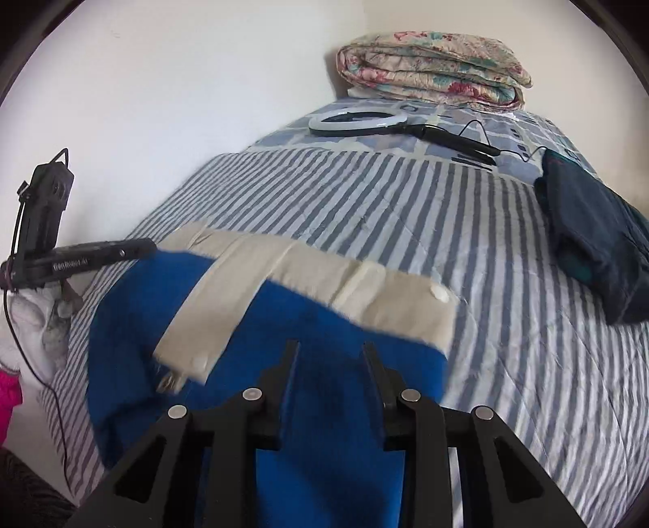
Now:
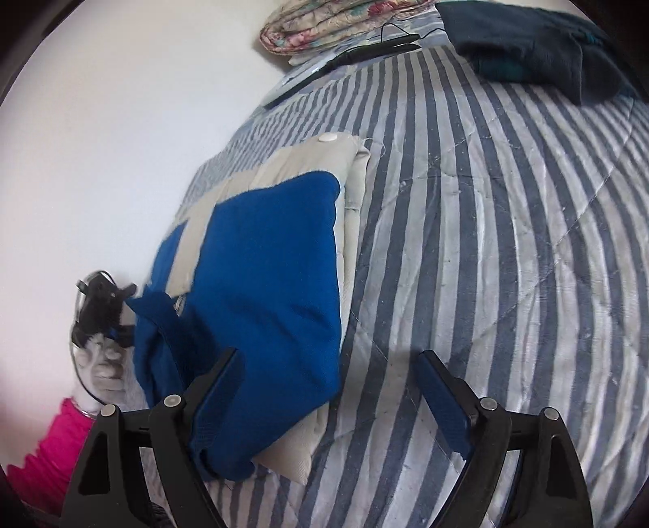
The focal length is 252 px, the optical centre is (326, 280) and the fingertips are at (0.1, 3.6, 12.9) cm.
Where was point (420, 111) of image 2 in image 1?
[498, 274]
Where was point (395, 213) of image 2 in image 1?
[461, 400]
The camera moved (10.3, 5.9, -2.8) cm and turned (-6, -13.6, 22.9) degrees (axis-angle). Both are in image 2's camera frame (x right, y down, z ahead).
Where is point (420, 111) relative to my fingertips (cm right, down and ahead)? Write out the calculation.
Match in image 1: (498, 274)
Lens distortion: too large to triangulate
Depth by eye ≈ 18.3 cm
Right of the camera ≈ 8.7 cm
Down from the camera ≈ -15.7 cm
From the fingertips = (right, down, depth) - fingertips = (8.7, -15.7, 18.3) - (0.1, 3.6, 12.9) = (8.6, -19.3, 5.4) cm
If I closed now, would that point be between the fingertips? no
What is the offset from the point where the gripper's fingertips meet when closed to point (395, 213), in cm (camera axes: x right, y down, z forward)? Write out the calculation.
Match in image 1: (461, 400)
Lens distortion: too large to triangulate
Depth by eye ≈ 14.8 cm
Right of the camera ≈ 4.2 cm
Down from the camera ≈ -4.2 cm
From the fingertips = (right, down, depth) - fingertips = (4.2, -4.2, 14.8) - (0.1, 3.6, 12.9) = (4.1, -7.8, 1.9) cm
If I closed now, would that point be between the fingertips? no
